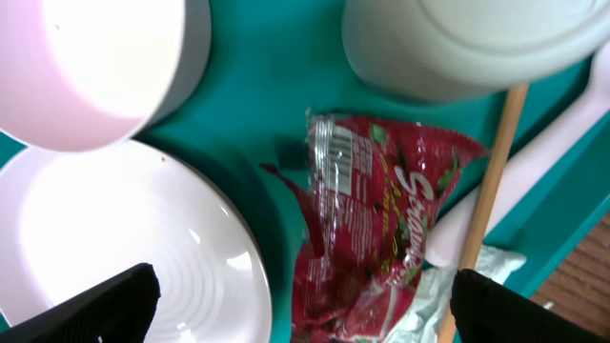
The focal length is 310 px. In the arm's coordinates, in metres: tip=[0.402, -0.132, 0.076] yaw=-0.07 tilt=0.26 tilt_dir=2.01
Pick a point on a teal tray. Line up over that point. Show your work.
Teal tray: at (278, 72)
Where the gripper would land: (320, 211)
Gap right in the picture ≈ -0.024 m
Gap up in the picture ≈ 0.068 m
Picture right, in the arm's axes = (cos(yaw), sin(yaw)) = (cos(-0.07), sin(-0.07)) = (0.998, -0.070)
Picture up, in the arm's axes = (-sin(yaw), cos(yaw)) = (0.070, 0.998)
Move = gap right * picture right + gap up * picture up = -0.024 * (0.998, -0.070) + 0.068 * (0.070, 0.998) = (-0.019, 0.070) m
Target = tip + move = (0.402, -0.132) + (-0.019, 0.070) = (0.383, -0.062) m
Distance to move = sqrt((-0.019)^2 + 0.070^2) = 0.073 m
Already lined up (within 0.02 m)? 0.073 >= 0.02, so no
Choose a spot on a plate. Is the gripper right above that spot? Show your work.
Plate: at (109, 209)
Where the gripper would land: (320, 211)
Gap right in the picture ≈ -0.132 m
Gap up in the picture ≈ -0.011 m
Picture right, in the arm's axes = (cos(yaw), sin(yaw)) = (cos(-0.07), sin(-0.07)) = (0.998, -0.070)
Picture up, in the arm's axes = (-sin(yaw), cos(yaw)) = (0.070, 0.998)
Move = gap right * picture right + gap up * picture up = -0.132 * (0.998, -0.070) + (-0.011) * (0.070, 0.998) = (-0.133, -0.002) m
Target = tip + move = (0.402, -0.132) + (-0.133, -0.002) = (0.269, -0.134) m
Distance to move = sqrt((-0.133)^2 + (-0.002)^2) = 0.133 m
Lined up (within 0.02 m)? 0.133 >= 0.02, so no
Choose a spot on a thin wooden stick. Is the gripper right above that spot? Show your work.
Thin wooden stick: at (518, 93)
Where the gripper would land: (320, 211)
Gap right in the picture ≈ 0.082 m
Gap up in the picture ≈ 0.058 m
Picture right, in the arm's axes = (cos(yaw), sin(yaw)) = (cos(-0.07), sin(-0.07)) = (0.998, -0.070)
Picture up, in the arm's axes = (-sin(yaw), cos(yaw)) = (0.070, 0.998)
Move = gap right * picture right + gap up * picture up = 0.082 * (0.998, -0.070) + 0.058 * (0.070, 0.998) = (0.086, 0.052) m
Target = tip + move = (0.402, -0.132) + (0.086, 0.052) = (0.488, -0.080) m
Distance to move = sqrt(0.086^2 + 0.052^2) = 0.100 m
Lined up (within 0.02 m)? 0.100 >= 0.02, so no
